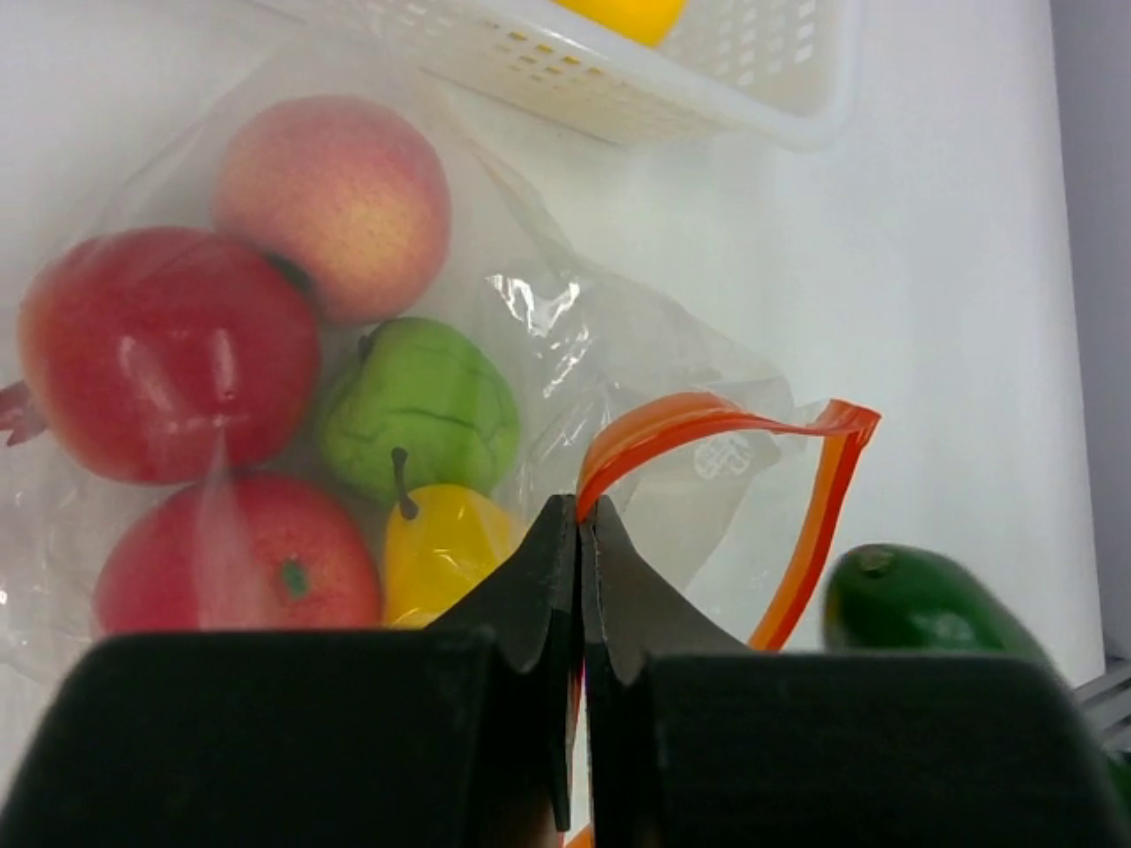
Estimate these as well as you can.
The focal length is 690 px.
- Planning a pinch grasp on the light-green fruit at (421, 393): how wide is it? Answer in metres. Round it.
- 0.06 metres
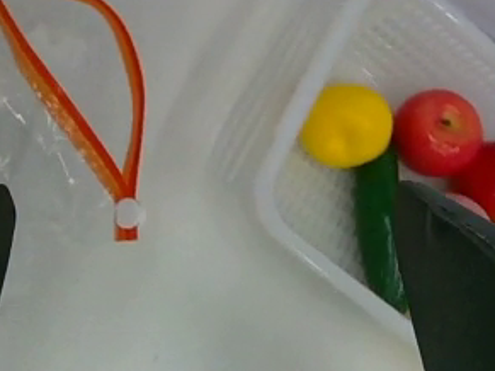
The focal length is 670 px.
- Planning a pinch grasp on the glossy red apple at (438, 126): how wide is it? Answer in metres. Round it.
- 0.08 metres
